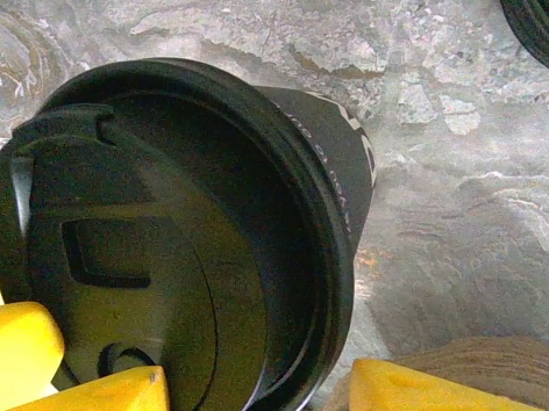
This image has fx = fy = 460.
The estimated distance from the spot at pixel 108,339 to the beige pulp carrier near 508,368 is 11cm.
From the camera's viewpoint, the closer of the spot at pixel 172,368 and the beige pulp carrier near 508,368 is the spot at pixel 172,368.
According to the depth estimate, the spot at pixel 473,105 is 17cm from the camera.
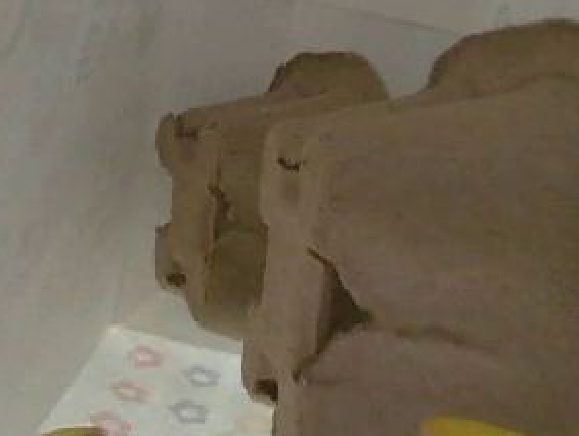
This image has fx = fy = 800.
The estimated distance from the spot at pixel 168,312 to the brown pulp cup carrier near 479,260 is 20cm.
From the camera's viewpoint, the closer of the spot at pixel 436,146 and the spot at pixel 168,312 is the spot at pixel 436,146.
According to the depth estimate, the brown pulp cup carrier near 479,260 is 12cm from the camera.
